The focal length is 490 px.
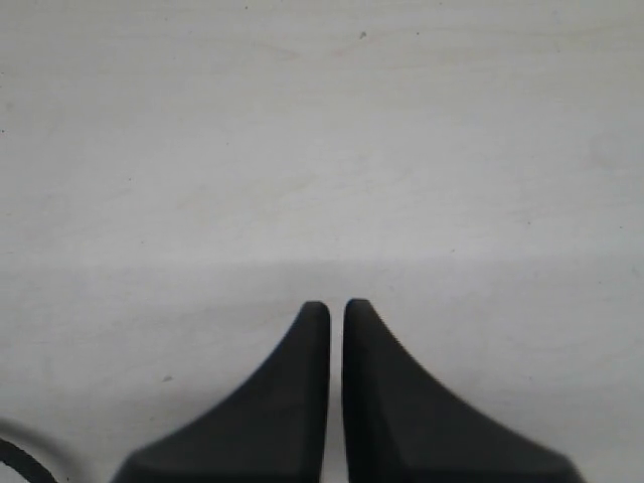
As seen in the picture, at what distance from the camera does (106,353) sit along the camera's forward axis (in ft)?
0.714

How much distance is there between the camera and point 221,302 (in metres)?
0.223

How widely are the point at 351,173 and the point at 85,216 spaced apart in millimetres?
124

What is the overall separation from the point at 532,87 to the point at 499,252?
8.4cm

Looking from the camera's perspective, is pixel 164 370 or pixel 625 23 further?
pixel 625 23

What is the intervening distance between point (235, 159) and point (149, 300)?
7.5 cm

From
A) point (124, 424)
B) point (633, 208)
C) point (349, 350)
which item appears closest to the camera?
point (349, 350)

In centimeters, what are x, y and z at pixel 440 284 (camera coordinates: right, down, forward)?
(5.5, 2.9, 22.8)

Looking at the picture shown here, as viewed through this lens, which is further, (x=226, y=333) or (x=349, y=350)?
(x=226, y=333)

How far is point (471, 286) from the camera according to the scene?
0.229m

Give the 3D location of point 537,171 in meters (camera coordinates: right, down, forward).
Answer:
(0.104, -0.024, 0.239)

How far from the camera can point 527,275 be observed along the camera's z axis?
0.231 metres

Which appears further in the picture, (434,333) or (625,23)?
(625,23)

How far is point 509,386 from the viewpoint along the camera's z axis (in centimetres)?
22.3

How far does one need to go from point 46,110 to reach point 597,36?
0.889ft

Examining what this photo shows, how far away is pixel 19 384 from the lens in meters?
0.214

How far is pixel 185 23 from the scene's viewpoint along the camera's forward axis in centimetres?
24.4

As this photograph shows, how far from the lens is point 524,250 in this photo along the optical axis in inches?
9.16

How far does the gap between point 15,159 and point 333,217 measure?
14.8 centimetres

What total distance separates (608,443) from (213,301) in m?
0.186

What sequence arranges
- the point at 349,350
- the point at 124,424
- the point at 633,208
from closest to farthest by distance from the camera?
the point at 349,350 < the point at 124,424 < the point at 633,208

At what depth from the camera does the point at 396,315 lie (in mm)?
225

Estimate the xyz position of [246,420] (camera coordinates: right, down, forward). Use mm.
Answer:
(-10, 26, 65)
